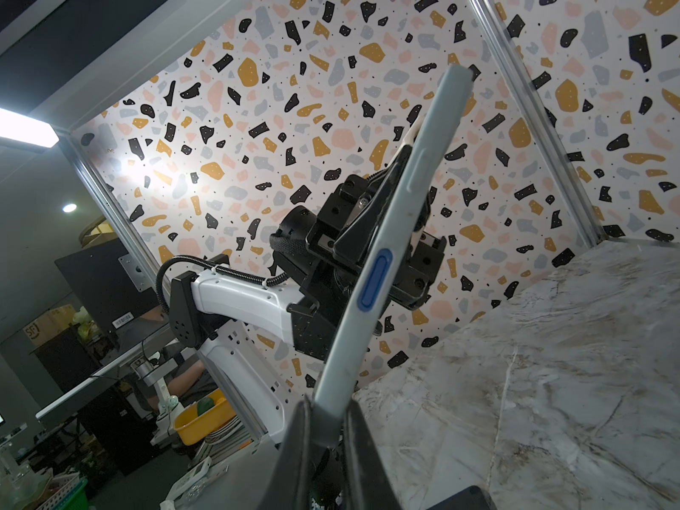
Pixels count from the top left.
Between the surface at (361,282) and the surface at (304,185), the one that comes first in depth is the surface at (361,282).
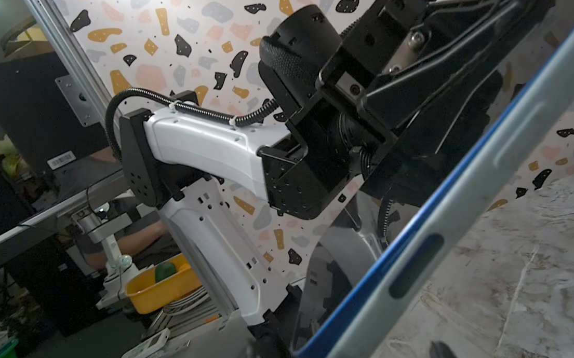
Between the surface at (476,176) and the surface at (405,35), the one that comes first in depth is the surface at (476,176).
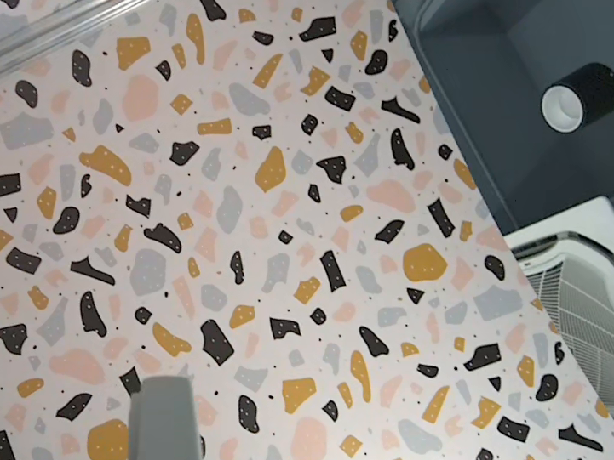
Between the surface at (280,44) and the surface at (37,344), the one that comes first in depth is the surface at (37,344).
